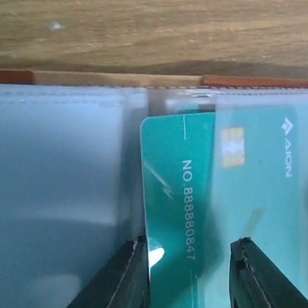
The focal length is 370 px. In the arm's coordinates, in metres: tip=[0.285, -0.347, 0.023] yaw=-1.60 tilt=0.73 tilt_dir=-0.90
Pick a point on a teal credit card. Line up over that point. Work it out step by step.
Teal credit card: pixel (272, 194)
Spot straight below the gripper: (186, 262)
Error right in the image ≈ 0.032 m
Error up in the image ≈ 0.014 m
Image right, in the arm's axes = (cos(yaw), sin(yaw)) = (cos(-1.60), sin(-1.60)) = (-0.029, -1.000)
Image up, in the arm's axes = (-sin(yaw), cos(yaw)) = (1.000, -0.029)
Move = error right × image right + error up × image up = 0.032 × (-0.029, -1.000) + 0.014 × (1.000, -0.029) = (0.013, -0.032) m
Target = tip + move = (0.285, -0.347) + (0.013, -0.032) = (0.298, -0.379) m
Length of the move = √(0.013² + (-0.032)²) = 0.035 m
Lined up before moving (within 0.02 m)? 0.035 ≥ 0.02, so no
